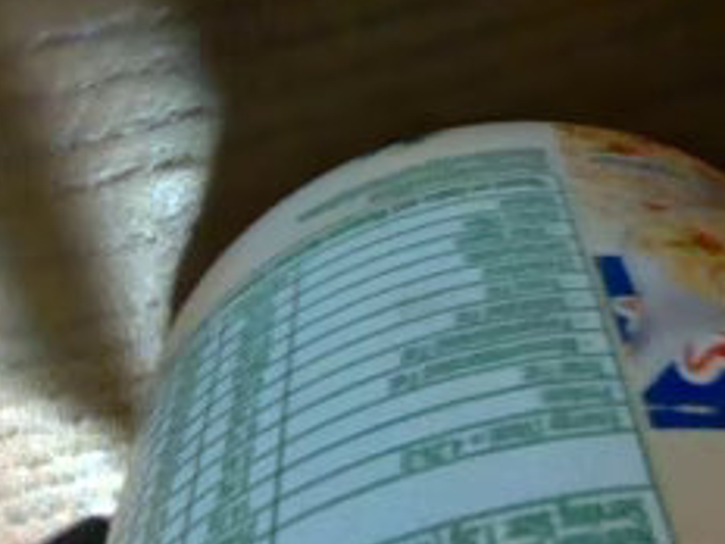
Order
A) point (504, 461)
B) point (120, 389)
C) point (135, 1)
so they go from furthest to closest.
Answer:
point (120, 389) > point (135, 1) > point (504, 461)

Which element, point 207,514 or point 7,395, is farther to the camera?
point 7,395

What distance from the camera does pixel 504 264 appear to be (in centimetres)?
6.6

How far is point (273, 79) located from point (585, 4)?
2.7 centimetres

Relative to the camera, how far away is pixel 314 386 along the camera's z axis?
6.4cm

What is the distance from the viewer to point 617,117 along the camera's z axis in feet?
0.29

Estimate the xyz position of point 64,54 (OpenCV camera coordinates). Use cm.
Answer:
(-2.3, -1.7, 8.7)

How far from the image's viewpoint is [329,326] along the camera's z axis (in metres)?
0.07

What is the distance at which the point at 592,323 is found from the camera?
6.0 cm

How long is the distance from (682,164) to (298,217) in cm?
3.3

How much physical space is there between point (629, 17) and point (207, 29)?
3.5 cm

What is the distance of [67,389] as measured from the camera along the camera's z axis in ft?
0.35

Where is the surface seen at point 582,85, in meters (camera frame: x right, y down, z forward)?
(0.019, -0.016, 0.087)

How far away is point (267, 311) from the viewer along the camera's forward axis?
0.07 meters

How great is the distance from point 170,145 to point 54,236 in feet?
0.04

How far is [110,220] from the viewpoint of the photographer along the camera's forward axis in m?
0.10

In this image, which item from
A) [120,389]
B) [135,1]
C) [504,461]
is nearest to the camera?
[504,461]

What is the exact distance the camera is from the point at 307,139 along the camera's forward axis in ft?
0.30

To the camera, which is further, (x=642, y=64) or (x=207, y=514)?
(x=642, y=64)

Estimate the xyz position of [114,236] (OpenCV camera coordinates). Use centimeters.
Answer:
(-2.1, -0.3, 9.6)

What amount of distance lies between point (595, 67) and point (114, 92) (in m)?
0.04

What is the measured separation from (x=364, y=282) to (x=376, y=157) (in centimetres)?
2.0
